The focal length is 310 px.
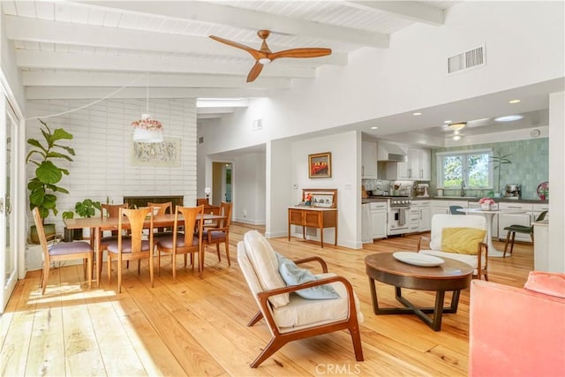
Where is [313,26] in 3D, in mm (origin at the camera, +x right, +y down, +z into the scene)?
(380, -1959, 3799)

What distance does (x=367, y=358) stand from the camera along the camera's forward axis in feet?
6.92

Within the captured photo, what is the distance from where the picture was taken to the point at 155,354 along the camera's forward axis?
7.07 ft

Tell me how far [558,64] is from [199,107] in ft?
22.9

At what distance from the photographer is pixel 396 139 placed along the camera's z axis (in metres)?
7.35

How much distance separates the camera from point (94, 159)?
605 cm

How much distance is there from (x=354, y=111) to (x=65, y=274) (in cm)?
481

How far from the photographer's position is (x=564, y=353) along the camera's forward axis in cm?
129

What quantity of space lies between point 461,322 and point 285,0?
11.5 feet

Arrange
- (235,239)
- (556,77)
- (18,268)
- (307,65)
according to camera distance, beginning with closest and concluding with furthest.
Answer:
(556,77)
(18,268)
(307,65)
(235,239)

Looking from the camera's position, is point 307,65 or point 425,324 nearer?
point 425,324

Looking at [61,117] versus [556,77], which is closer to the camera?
[556,77]

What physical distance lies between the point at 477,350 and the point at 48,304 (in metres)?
3.62

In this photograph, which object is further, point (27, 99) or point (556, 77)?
point (27, 99)

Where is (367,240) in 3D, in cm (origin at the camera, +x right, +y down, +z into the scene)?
(174, 107, 641)

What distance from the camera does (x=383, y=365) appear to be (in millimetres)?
2020

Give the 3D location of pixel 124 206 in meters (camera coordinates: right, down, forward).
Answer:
(-2.34, 0.26, 4.65)

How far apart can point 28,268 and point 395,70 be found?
5773mm

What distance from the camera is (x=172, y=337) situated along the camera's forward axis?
239 cm

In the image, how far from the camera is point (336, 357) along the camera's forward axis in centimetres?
214

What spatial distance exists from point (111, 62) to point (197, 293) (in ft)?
10.8

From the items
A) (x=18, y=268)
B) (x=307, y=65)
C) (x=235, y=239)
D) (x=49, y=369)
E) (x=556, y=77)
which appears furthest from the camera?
(x=235, y=239)

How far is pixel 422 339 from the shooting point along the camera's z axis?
7.75 feet
